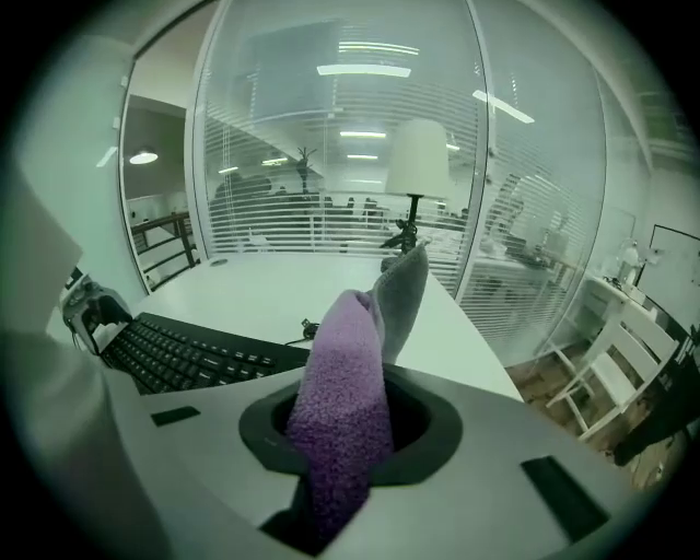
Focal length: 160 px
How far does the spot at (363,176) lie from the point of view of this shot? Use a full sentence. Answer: Looking through the camera, the spot at (363,176) is about 47.2cm away.
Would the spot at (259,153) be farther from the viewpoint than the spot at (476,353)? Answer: yep
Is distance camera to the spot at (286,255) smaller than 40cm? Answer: nope
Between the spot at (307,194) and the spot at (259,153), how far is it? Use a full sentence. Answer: The Euclidean distance from the spot at (259,153) to the spot at (307,194) measures 23.9cm.
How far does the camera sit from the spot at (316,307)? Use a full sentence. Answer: From the viewpoint of this photo, the spot at (316,307) is 30.4cm away.
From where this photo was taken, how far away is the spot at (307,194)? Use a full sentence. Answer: The range from the camera to the spot at (307,194) is 50.6cm.
